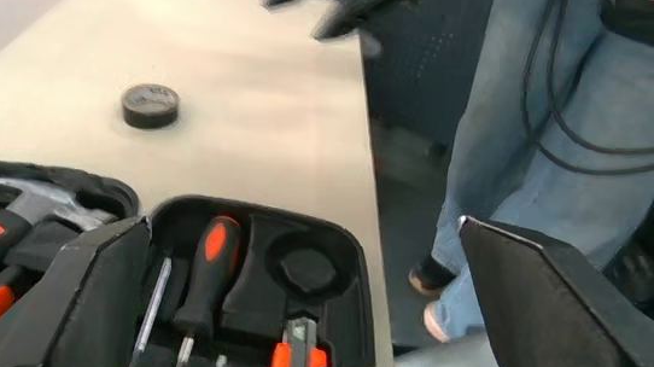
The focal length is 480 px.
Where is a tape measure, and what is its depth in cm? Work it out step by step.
Position in the image: (151, 105)
Edge pixels: (123, 106), (177, 106)
Size in pixels = 177 - 123 = 54 px
True size: about 4.7 cm
Distance = focal length * true size / size in pixels = 480 * 4.7 / 54 = 41.8 cm
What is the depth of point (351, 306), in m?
0.278
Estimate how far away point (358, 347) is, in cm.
25.9
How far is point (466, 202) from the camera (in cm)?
106.4
